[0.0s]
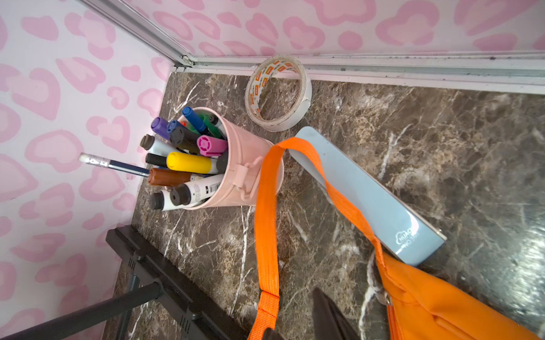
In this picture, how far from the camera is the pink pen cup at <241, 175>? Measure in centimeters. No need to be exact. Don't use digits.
Twenty-one centimetres
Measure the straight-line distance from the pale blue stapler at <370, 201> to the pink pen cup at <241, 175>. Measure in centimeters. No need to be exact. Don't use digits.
Fourteen centimetres
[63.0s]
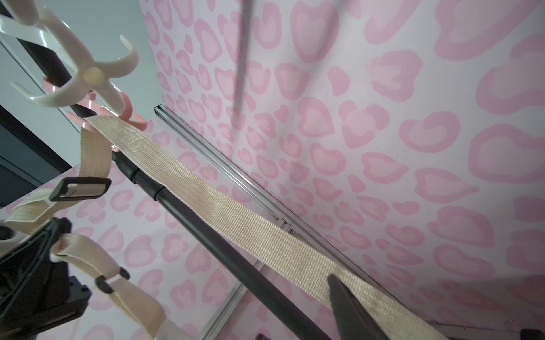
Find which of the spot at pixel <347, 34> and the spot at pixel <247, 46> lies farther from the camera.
The spot at pixel <247, 46>
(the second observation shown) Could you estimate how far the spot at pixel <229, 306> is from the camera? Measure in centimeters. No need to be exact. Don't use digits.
Forty-seven centimetres
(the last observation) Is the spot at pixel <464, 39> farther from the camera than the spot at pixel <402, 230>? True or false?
False
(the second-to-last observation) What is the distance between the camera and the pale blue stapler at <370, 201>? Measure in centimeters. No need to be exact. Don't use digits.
Twenty-one centimetres
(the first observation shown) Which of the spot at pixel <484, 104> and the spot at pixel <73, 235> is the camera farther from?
The spot at pixel <73, 235>
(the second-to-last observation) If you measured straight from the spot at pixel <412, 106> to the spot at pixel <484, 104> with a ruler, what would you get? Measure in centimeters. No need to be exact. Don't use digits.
Six centimetres
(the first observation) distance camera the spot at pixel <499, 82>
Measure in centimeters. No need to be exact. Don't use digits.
Twenty centimetres
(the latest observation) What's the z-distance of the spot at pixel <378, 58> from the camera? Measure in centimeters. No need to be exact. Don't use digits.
Twenty-five centimetres
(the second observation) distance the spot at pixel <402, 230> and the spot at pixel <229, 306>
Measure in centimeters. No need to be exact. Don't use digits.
Forty-one centimetres
